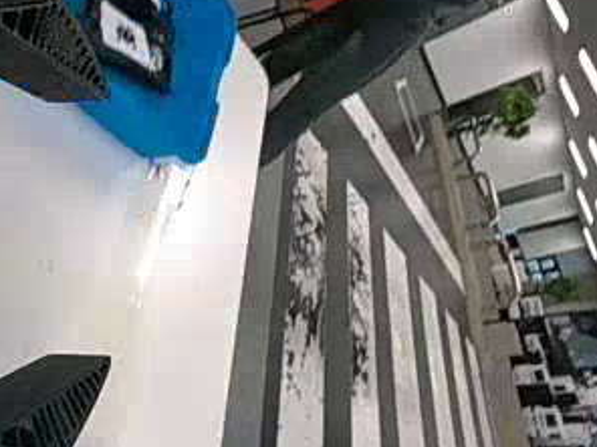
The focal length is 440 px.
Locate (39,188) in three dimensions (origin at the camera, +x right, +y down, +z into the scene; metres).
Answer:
(-0.236, -0.032, 0.382)

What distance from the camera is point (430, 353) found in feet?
13.562

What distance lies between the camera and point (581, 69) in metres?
6.348

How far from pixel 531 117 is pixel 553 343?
11.713ft

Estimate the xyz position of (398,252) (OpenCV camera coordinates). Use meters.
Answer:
(0.924, 0.274, 4.163)

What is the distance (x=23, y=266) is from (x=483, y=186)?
7.775m

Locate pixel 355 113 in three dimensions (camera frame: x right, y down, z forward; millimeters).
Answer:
(548, -1066, 4292)

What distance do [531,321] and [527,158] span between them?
115.70 inches

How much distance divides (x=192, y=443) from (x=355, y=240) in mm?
2907

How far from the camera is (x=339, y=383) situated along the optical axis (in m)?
2.446

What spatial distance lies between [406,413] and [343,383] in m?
1.006

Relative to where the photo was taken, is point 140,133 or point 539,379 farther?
point 539,379

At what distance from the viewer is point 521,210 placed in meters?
7.965

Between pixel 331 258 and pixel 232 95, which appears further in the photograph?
pixel 331 258

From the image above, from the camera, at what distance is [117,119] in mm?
445

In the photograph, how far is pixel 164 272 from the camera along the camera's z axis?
1.608ft

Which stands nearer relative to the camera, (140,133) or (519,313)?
(140,133)

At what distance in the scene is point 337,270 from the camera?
2.864 meters

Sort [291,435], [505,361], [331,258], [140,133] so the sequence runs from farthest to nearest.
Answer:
[505,361], [331,258], [291,435], [140,133]

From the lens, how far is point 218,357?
0.531 meters

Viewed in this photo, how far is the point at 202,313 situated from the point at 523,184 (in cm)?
860.4

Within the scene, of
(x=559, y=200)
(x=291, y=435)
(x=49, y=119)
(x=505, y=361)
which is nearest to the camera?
(x=49, y=119)

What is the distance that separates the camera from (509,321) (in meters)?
6.264
